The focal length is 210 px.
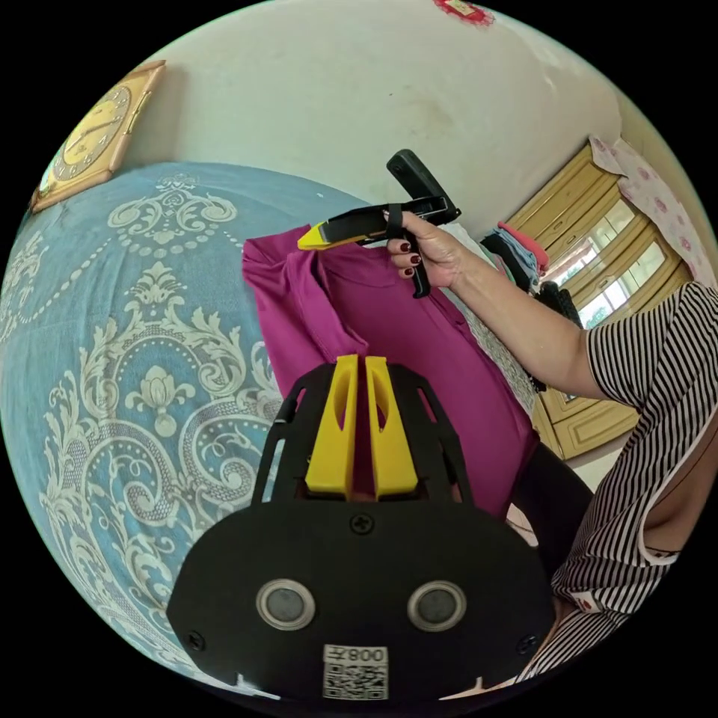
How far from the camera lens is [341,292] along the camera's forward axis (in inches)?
18.07

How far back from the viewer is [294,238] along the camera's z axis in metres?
0.421

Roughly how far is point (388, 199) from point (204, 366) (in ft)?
4.716

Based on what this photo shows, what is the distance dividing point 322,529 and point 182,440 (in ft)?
0.793

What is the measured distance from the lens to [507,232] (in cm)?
135.0

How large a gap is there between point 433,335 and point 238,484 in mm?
573

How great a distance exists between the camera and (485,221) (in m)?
1.649

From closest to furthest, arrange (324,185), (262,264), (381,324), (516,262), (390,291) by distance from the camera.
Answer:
(262,264) < (381,324) < (390,291) < (324,185) < (516,262)

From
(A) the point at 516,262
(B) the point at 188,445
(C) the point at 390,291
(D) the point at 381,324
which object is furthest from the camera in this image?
(A) the point at 516,262

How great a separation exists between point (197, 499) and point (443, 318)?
745 mm

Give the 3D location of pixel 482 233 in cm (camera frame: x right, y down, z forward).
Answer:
(133.7, -145.6, 182.5)

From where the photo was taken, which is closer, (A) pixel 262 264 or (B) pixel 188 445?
(B) pixel 188 445

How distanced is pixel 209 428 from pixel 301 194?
2.803 feet

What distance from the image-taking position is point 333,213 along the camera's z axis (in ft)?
2.197

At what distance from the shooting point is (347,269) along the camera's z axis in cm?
50.9

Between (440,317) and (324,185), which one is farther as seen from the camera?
(324,185)

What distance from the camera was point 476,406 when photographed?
0.534 m

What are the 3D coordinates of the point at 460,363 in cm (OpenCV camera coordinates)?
(30.0, -0.7, 59.6)

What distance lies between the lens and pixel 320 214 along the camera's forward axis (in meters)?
0.615

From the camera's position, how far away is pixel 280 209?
1.669 ft

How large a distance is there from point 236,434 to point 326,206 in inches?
33.04

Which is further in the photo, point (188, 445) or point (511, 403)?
point (511, 403)

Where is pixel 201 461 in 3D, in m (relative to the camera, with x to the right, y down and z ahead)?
(-0.182, 0.110, 0.182)
